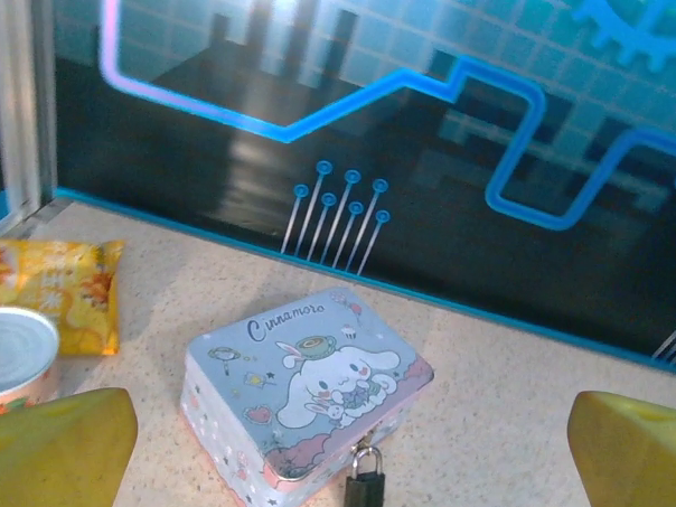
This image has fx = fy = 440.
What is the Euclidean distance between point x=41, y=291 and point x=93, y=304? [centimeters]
approximately 4.1 centimeters
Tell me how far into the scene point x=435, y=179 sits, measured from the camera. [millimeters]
approximately 542 millimeters
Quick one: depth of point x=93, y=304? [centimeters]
approximately 38.0 centimeters
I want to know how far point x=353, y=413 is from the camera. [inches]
approximately 12.4 inches
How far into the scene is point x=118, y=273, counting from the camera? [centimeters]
approximately 45.8 centimeters
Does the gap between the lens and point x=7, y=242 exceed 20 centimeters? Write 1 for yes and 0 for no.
1
